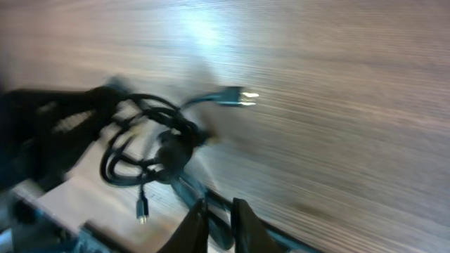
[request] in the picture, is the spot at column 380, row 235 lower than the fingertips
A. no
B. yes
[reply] B. yes
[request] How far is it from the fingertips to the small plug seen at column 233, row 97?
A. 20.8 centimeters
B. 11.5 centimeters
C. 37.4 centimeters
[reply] A. 20.8 centimeters
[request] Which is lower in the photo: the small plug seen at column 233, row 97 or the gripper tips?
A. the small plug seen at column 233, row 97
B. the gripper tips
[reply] B. the gripper tips
